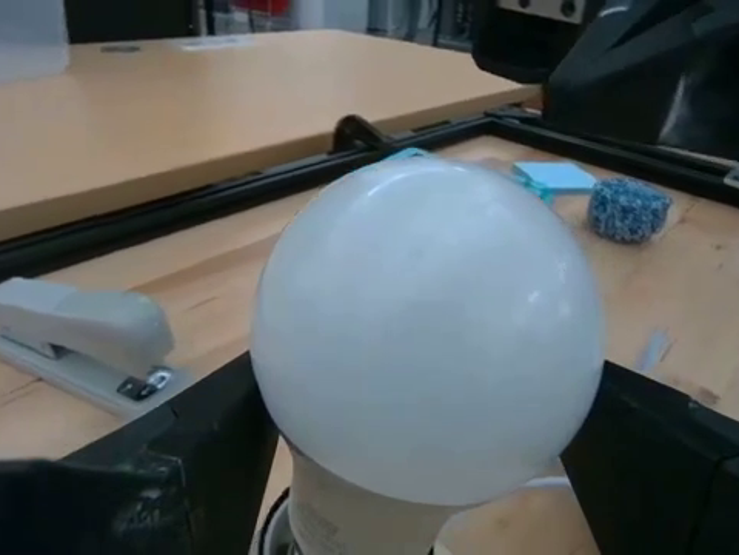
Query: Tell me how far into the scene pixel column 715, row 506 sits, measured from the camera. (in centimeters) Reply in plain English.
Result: The z-distance from the camera to pixel column 715, row 506 is 6.0 cm.
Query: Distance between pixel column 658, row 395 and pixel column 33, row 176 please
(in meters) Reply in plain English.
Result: The estimated distance from pixel column 33, row 176 to pixel column 658, row 395 is 0.493 m.
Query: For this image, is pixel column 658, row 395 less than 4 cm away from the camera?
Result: no
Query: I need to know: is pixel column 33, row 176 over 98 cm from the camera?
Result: no
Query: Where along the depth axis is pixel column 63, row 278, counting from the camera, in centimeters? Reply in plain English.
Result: In camera coordinates, pixel column 63, row 278 has a depth of 32.3 cm.
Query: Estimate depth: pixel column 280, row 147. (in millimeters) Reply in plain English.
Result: Seen from the camera, pixel column 280, row 147 lies at a depth of 552 mm.
